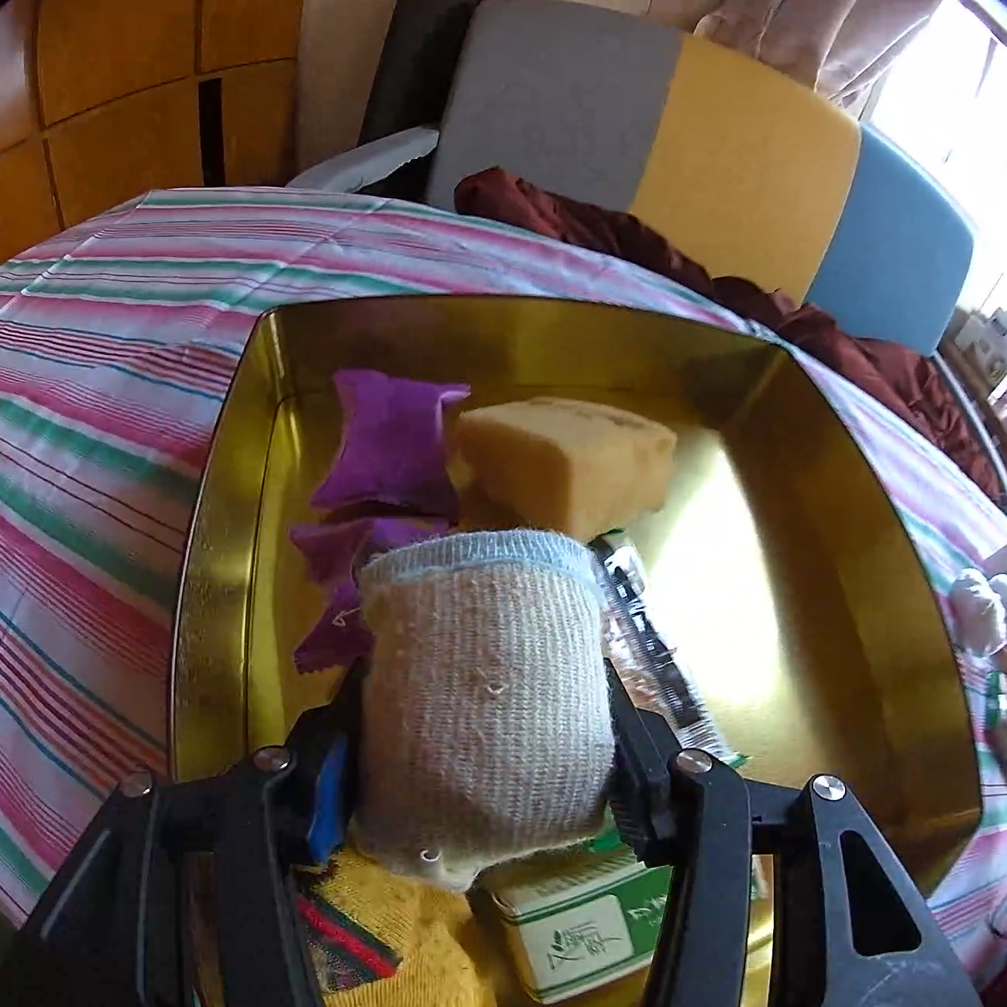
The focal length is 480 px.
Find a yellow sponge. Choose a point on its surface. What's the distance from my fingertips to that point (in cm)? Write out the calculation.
Where the fingertips would meet: at (478, 665), depth ≈ 13.1 cm
Yellow sponge: at (561, 457), depth ≈ 14.1 cm
Forward = object depth - fingertip depth = 14.1 - 13.1 = 1.0 cm
Right of the fingertips ≈ 2.5 cm
Down from the fingertips ≈ -6.0 cm
Distance = √(forward² + right² + down²) = √(1.0² + 2.5² + (-6.0)²) = 6.6 cm
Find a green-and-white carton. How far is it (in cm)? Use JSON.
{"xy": [576, 922], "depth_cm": 8.6}
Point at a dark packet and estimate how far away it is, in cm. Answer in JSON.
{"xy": [646, 643], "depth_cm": 13.9}
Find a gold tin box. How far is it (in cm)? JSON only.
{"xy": [871, 496], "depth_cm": 17.2}
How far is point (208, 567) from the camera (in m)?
0.119
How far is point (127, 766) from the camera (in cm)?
11.7
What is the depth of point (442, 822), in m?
0.075
